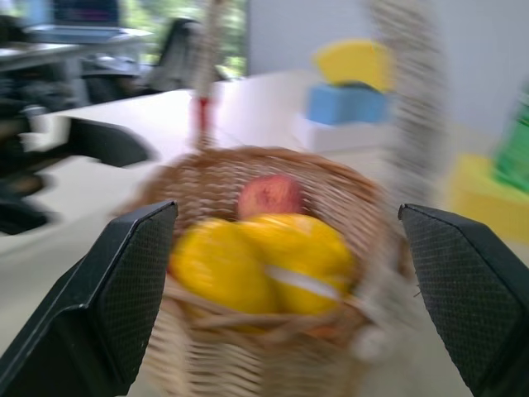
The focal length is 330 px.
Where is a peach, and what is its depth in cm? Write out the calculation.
Pixel: (269, 194)
Edges: (238, 199), (302, 192)
Apparent size = √((302 - 238)² + (199 - 192)²) = 64 px
Real size ≈ 5.4 cm
Distance = focal length · real size / apparent size = 330 · 5.4 / 64 = 27.8 cm
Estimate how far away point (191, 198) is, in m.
0.259
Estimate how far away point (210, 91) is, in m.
0.231
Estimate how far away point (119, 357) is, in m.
0.063
